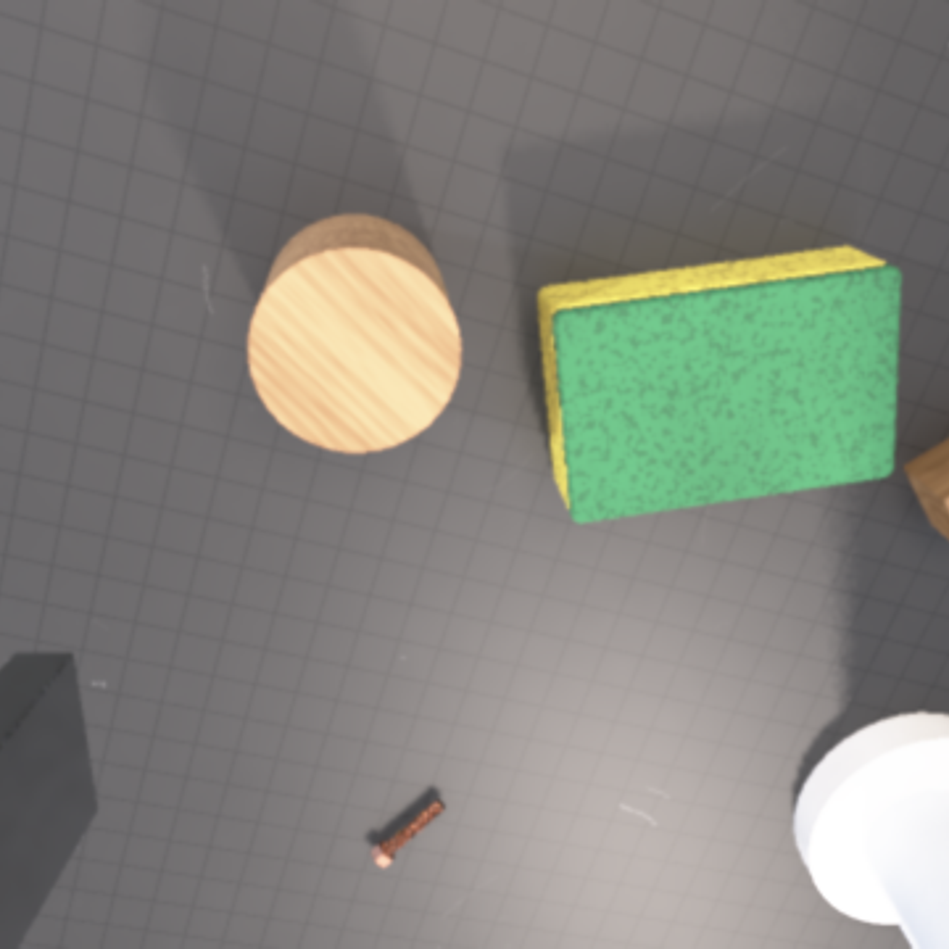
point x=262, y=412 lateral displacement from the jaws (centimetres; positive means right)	-8.9
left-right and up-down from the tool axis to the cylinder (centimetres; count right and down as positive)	(-5.1, -0.2)
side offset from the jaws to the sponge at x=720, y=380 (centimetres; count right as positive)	+5.3
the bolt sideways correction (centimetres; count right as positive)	-4.8
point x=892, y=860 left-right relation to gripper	right
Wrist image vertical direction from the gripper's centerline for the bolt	down
